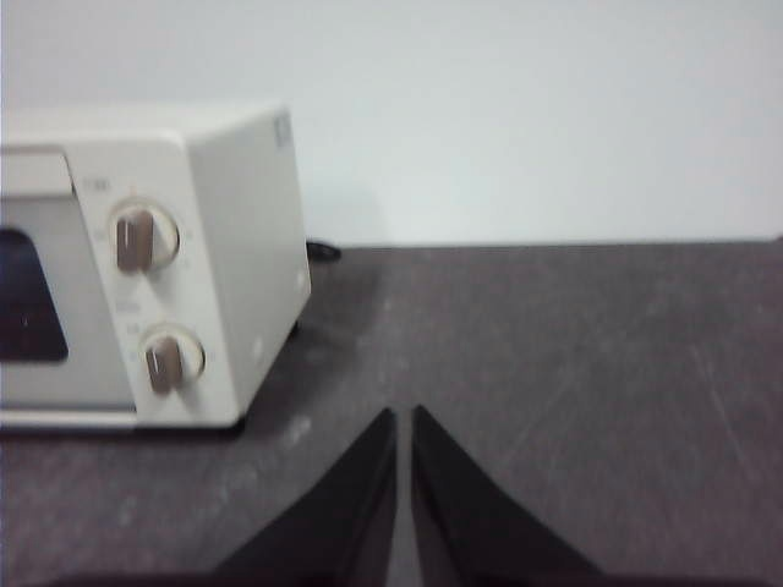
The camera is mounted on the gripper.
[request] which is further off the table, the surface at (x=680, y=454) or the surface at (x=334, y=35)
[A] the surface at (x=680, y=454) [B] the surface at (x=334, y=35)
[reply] [B] the surface at (x=334, y=35)
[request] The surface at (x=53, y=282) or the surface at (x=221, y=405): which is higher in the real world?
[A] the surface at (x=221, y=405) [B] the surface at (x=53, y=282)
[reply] [B] the surface at (x=53, y=282)
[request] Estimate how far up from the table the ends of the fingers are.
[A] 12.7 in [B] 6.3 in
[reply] [B] 6.3 in
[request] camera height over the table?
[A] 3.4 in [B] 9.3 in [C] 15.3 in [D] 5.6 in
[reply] [B] 9.3 in
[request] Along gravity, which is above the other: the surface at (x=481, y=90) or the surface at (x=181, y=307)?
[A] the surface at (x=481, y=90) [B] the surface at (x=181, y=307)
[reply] [A] the surface at (x=481, y=90)
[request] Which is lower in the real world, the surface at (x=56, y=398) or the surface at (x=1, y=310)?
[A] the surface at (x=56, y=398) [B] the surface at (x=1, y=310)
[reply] [A] the surface at (x=56, y=398)
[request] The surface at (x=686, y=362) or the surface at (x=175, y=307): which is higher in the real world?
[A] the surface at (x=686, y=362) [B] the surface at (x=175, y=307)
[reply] [B] the surface at (x=175, y=307)
